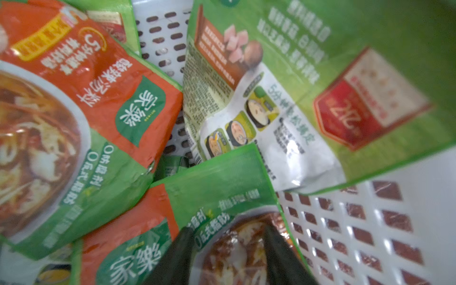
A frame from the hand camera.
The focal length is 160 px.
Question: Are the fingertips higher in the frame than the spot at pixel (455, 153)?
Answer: nope

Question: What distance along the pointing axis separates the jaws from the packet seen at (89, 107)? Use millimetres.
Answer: around 41 millimetres

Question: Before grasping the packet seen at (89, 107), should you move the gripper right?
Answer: nope

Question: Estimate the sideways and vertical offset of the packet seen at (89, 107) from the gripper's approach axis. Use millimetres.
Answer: left: 91 millimetres; up: 60 millimetres

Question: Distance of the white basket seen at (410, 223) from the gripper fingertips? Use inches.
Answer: around 3.1 inches

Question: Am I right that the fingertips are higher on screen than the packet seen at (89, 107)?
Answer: nope

